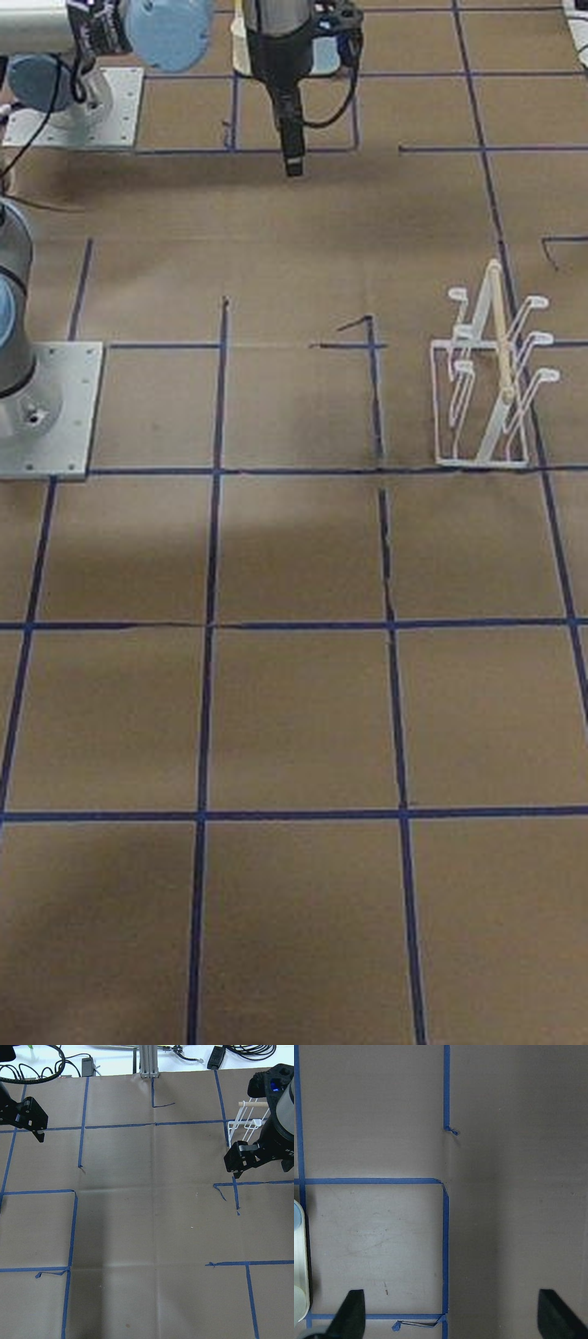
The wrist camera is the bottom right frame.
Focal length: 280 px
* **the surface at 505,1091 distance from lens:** 460 millimeters
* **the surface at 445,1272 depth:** 488 millimeters
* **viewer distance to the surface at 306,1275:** 474 millimeters
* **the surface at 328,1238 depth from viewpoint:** 476 millimeters
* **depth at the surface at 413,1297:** 491 millimeters
